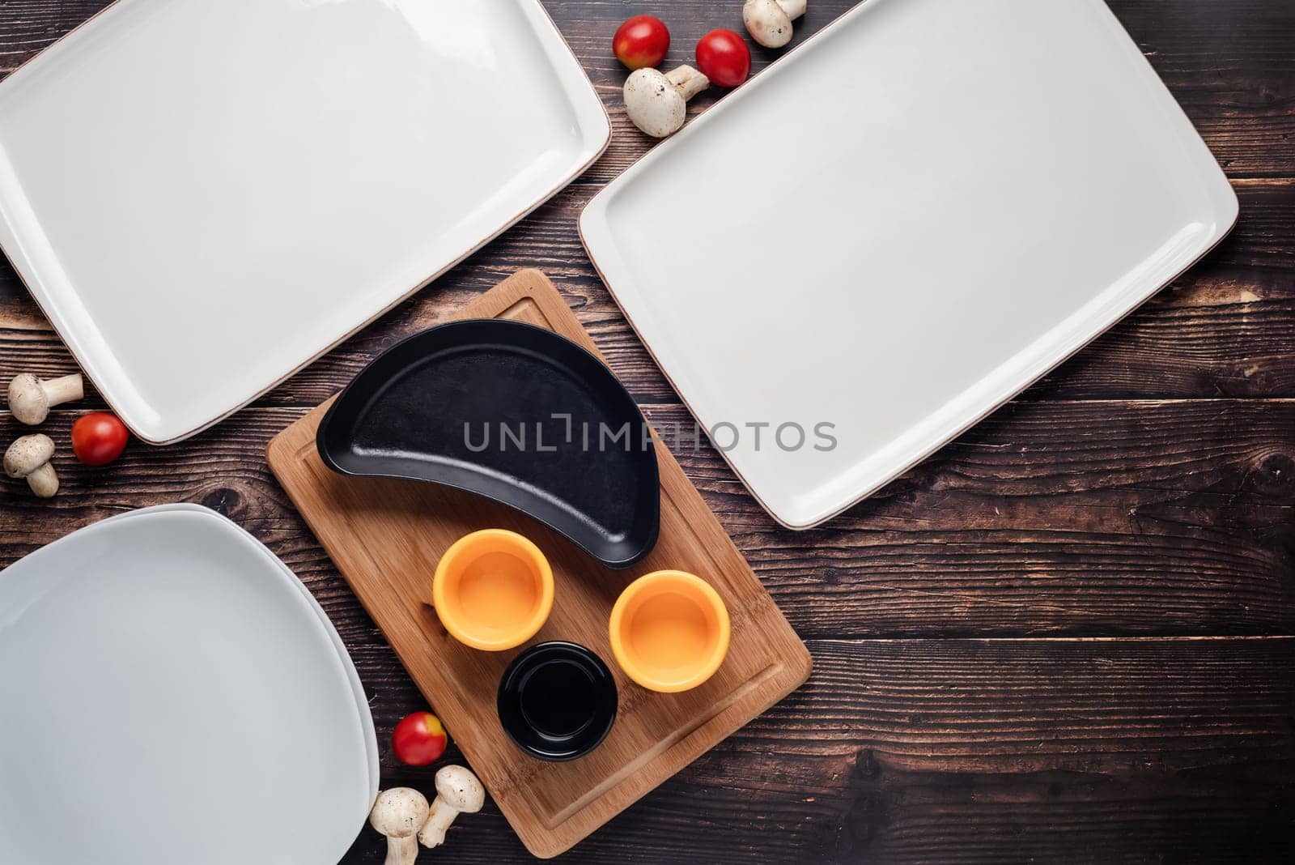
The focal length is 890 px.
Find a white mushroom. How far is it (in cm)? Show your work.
Position in the image: (662, 97)
Endpoints: (630, 117), (701, 74)
Size in pixels = √((701 − 630)² + (117 − 74)²) = 83 px
True size ≈ 4.8 cm
Distance from the camera = focal length × true size / size in pixels = 890 × 4.8 / 83 = 51.5 cm
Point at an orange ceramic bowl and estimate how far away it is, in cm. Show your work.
Position in the image: (670, 631)
Endpoints: (666, 571), (673, 692)
Size in pixels = √((673 − 666)² + (692 − 571)²) = 121 px
True size ≈ 6.6 cm
Distance from the camera = focal length × true size / size in pixels = 890 × 6.6 / 121 = 48.5 cm
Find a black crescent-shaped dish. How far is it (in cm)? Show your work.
Position in the image: (505, 430)
Endpoints: (353, 381), (658, 482)
Size in pixels = √((658 − 353)² + (482 − 381)²) = 321 px
True size ≈ 18.3 cm
Distance from the camera = focal length × true size / size in pixels = 890 × 18.3 / 321 = 50.7 cm
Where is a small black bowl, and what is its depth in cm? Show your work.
Position in the image: (557, 700)
Endpoints: (531, 755), (583, 646)
Size in pixels = √((583 − 531)² + (755 − 646)²) = 121 px
True size ≈ 6.6 cm
Distance from the camera = focal length × true size / size in pixels = 890 × 6.6 / 121 = 48.5 cm
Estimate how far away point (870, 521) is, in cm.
55.5
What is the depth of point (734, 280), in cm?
53.3
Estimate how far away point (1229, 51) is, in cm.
55.8
